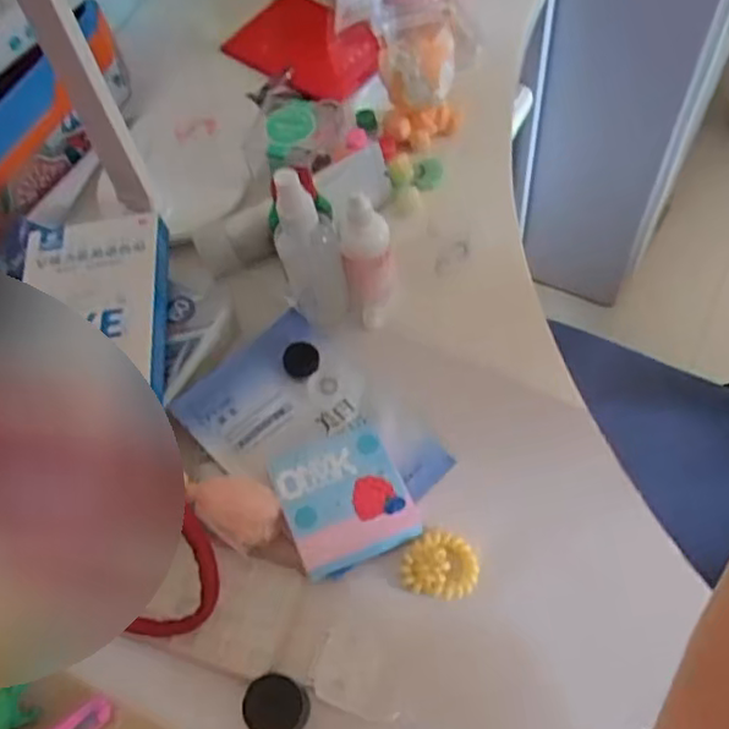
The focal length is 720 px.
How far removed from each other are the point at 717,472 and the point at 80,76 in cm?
88.8

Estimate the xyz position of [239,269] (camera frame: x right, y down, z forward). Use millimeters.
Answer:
(-95, -71, 557)

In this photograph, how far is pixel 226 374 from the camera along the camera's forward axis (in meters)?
0.495

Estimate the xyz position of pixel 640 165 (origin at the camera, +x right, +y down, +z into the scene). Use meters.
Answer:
(0.476, -0.341, 1.257)

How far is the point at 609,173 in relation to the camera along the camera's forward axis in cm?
123.2

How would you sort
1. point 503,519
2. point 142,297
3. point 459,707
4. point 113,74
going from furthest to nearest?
point 113,74
point 142,297
point 503,519
point 459,707

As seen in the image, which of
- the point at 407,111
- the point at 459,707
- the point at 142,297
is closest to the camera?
the point at 459,707

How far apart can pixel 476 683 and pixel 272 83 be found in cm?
50.1

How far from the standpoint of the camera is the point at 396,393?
50.0 centimetres

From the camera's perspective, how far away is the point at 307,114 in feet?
1.829

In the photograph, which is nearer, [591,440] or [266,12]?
[591,440]

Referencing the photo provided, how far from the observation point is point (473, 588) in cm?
42.3

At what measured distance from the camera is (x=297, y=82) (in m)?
0.663

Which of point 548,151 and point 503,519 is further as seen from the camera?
point 548,151

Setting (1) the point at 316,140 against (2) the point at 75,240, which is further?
(1) the point at 316,140

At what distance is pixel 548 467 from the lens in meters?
0.469

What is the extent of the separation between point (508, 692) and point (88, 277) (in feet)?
1.247

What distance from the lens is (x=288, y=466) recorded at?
17.86 inches

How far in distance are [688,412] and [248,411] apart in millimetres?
718

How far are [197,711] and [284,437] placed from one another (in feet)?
0.575

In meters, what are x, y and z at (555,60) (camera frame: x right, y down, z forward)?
(0.257, -0.404, 0.987)

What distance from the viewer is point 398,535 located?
0.441 meters

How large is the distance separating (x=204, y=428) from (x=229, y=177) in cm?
21.6
